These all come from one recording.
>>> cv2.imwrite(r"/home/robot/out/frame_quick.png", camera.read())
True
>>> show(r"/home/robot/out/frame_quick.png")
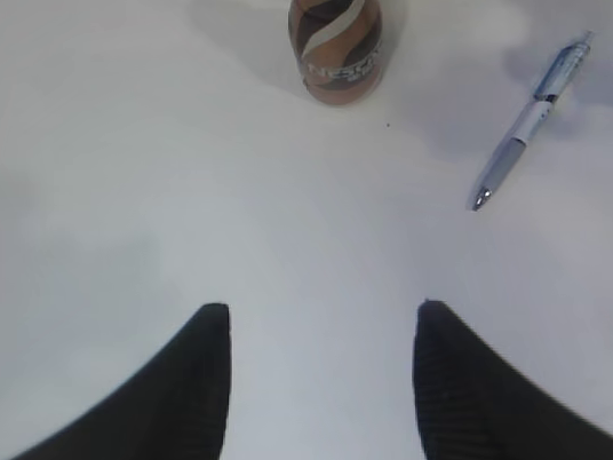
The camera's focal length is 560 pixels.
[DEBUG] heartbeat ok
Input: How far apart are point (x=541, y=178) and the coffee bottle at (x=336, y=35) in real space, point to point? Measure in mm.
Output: 173
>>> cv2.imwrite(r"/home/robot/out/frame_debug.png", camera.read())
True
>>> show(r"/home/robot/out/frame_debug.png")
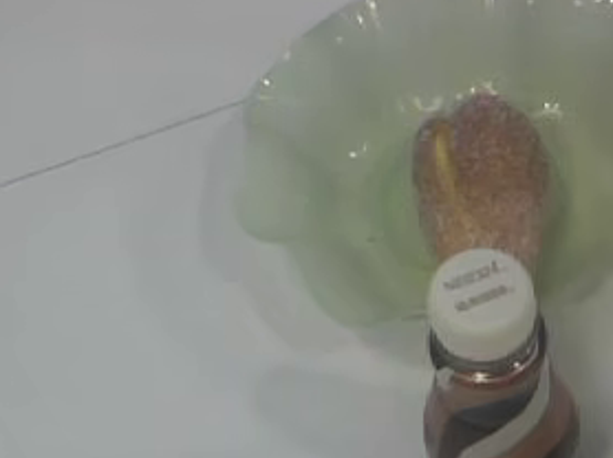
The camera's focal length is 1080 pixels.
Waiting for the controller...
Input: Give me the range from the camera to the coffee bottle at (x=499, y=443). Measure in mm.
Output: 356
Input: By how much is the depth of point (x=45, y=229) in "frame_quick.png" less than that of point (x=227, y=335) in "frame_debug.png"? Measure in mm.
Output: 114
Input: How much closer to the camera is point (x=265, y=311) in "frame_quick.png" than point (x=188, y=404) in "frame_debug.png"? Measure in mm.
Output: 124
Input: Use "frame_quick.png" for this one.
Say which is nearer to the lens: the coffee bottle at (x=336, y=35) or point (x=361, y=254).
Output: coffee bottle at (x=336, y=35)
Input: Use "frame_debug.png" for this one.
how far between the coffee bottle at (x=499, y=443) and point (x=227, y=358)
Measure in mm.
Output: 191
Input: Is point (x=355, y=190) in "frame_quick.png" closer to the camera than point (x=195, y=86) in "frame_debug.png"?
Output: Yep.
